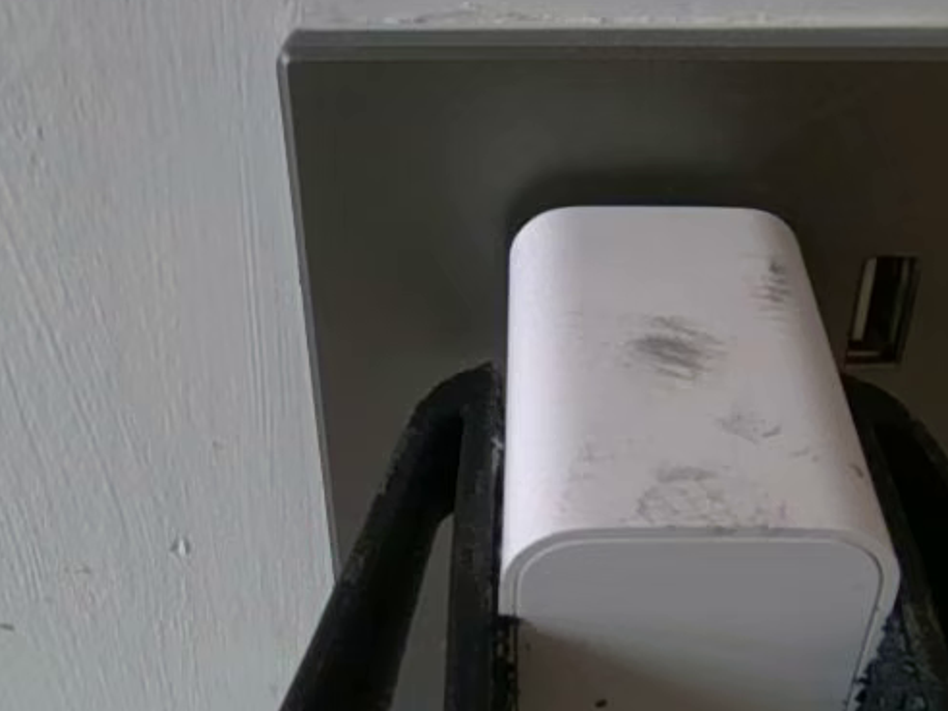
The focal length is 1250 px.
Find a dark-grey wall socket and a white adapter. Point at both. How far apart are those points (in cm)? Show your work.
Dark-grey wall socket: pixel (400, 182), depth ≈ 12.2 cm
White adapter: pixel (669, 371), depth ≈ 10.6 cm
Difference across the image ≈ 3.2 cm
Depth difference = 12.2 - 10.6 = 1.6 cm
Total distance = √(difference across the image² + depth difference²) = √(3.2² + 1.6²) = 3.6 cm
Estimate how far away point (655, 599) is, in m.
0.097
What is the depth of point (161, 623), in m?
0.164
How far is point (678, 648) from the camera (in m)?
0.100
